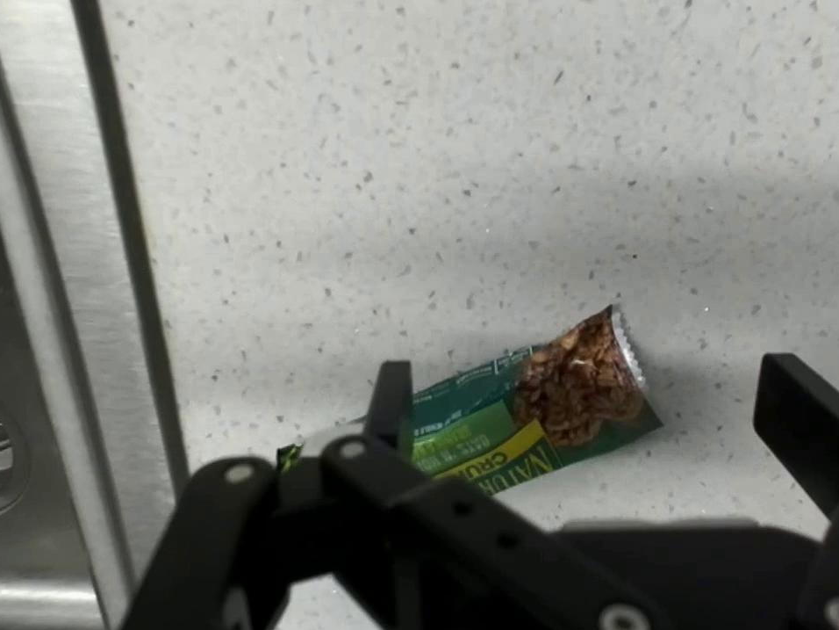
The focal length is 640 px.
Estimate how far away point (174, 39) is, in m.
0.18
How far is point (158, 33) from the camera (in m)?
0.18
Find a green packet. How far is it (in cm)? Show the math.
Location: (546, 407)
Opposite edges: (502, 356), (553, 470)
Size in pixels = sqrt((553 - 502)**2 + (470 - 356)**2) = 125 px
Real size ~ 4.2 cm
Depth = focal length * real size / size in pixels = 640 * 4.2 / 125 = 21.5 cm
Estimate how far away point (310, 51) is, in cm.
18.5
